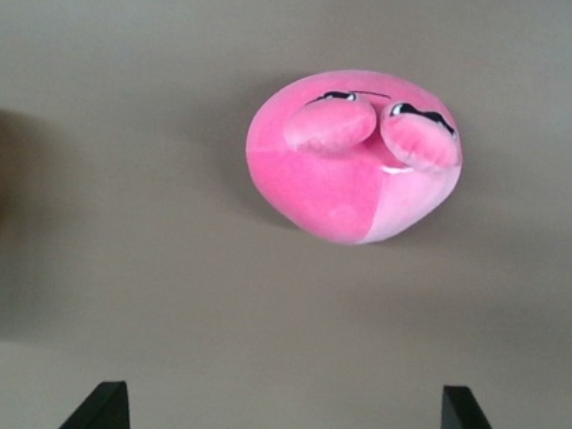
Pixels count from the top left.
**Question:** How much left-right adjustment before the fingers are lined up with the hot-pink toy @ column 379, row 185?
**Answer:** For the hot-pink toy @ column 379, row 185: 0.051 metres to the right.

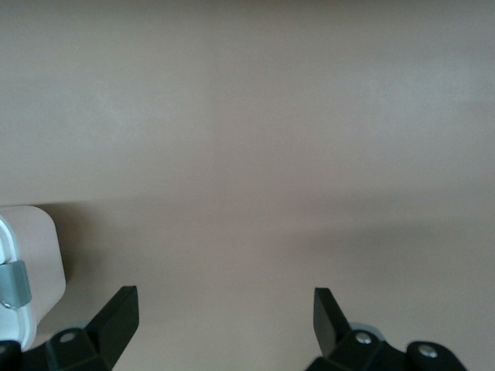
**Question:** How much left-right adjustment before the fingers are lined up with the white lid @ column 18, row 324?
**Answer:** For the white lid @ column 18, row 324: 0.319 metres to the left.

